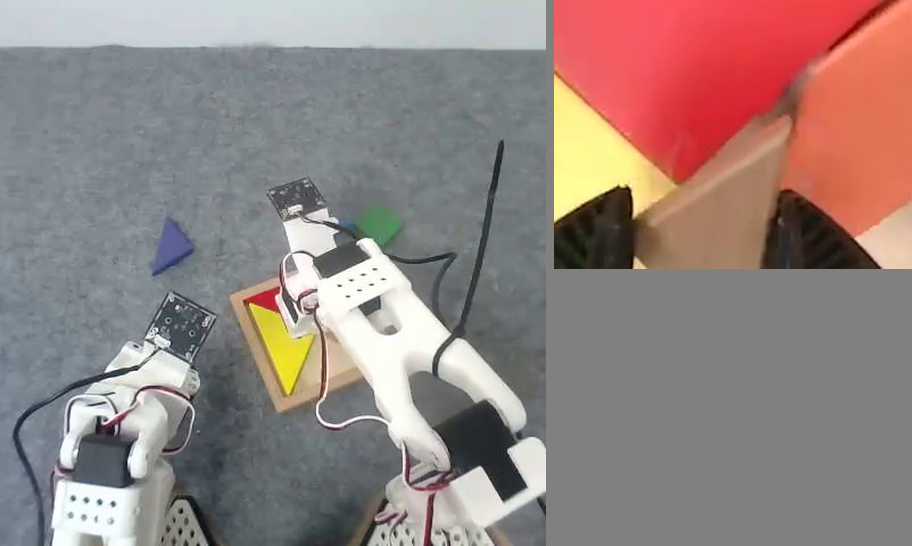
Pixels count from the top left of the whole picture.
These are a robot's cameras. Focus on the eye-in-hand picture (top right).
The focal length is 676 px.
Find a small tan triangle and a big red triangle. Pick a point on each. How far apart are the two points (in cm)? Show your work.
Small tan triangle: pixel (717, 263), depth ≈ 12.6 cm
Big red triangle: pixel (675, 17), depth ≈ 13.3 cm
Gap in the image plane ≈ 4.7 cm
Depth gap = 13.3 − 12.6 = 0.7 cm
Distance = √(gap in the image plane² + depth gap²) = √(4.7² + 0.7²) = 4.8 cm
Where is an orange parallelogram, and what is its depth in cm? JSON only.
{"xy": [875, 108], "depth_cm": 13.4}
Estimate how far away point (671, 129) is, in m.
0.140
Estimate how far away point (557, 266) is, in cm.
10.6
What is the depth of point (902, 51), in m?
0.130
